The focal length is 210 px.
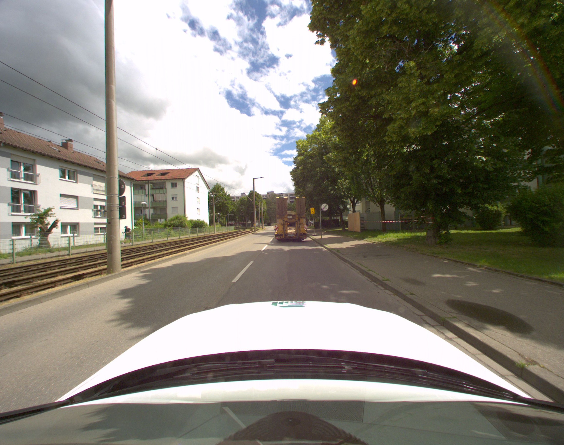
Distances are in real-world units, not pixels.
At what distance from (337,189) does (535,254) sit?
658 inches

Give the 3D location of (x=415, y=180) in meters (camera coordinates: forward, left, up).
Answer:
(7.66, -4.68, 1.45)

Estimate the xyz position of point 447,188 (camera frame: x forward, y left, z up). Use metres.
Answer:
(8.06, -6.16, 1.23)

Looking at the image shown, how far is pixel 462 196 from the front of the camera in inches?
319

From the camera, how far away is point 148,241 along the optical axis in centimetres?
1942

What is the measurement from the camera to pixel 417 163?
842cm

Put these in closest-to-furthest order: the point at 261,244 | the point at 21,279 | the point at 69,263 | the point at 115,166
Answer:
the point at 115,166, the point at 21,279, the point at 69,263, the point at 261,244

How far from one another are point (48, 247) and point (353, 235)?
63.7 ft

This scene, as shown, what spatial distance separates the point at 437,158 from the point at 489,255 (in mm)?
3682

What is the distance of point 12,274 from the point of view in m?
7.48

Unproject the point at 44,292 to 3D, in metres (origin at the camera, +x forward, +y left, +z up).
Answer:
(5.27, 6.02, -1.75)

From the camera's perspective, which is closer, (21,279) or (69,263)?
(21,279)

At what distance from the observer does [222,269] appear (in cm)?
711

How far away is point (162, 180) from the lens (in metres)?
46.0

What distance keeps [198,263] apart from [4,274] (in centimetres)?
756

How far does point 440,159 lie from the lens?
8680 millimetres

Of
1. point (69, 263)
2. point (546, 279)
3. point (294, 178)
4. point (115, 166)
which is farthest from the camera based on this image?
point (294, 178)

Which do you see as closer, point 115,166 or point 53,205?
point 115,166

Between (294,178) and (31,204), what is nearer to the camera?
(31,204)

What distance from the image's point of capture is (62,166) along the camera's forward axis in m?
20.9

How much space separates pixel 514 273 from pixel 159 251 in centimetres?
1600

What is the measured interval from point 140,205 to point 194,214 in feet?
35.9

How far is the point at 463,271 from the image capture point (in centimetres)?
532
